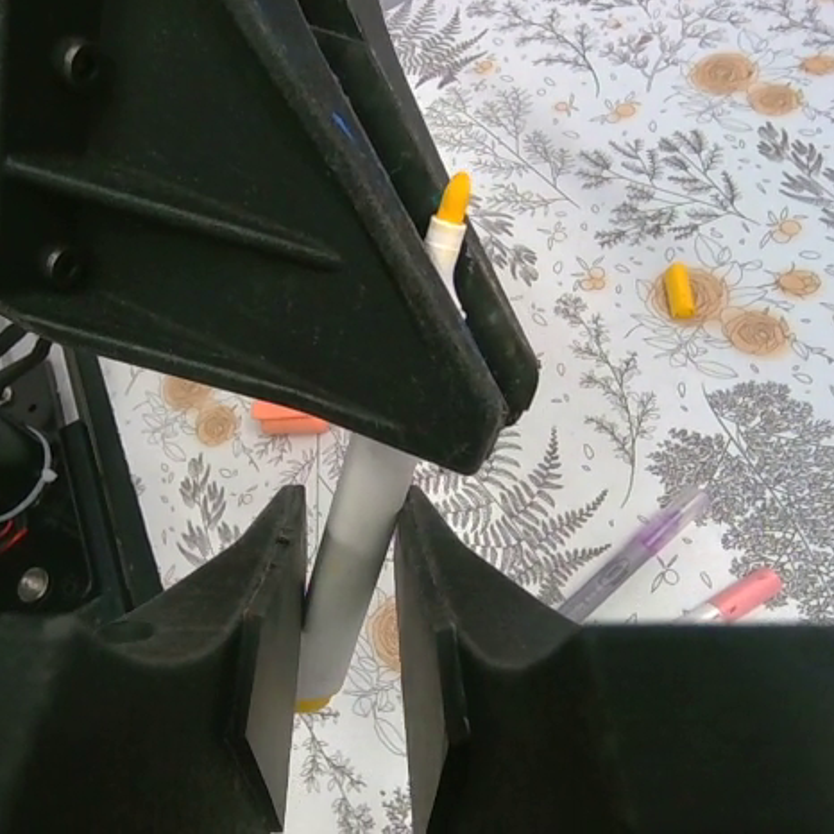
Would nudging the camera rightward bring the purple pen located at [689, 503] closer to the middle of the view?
Yes.
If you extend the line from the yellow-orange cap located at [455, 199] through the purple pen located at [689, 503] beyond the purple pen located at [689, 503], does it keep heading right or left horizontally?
Right.
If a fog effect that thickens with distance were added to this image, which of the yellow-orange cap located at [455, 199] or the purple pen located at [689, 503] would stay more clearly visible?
The yellow-orange cap.
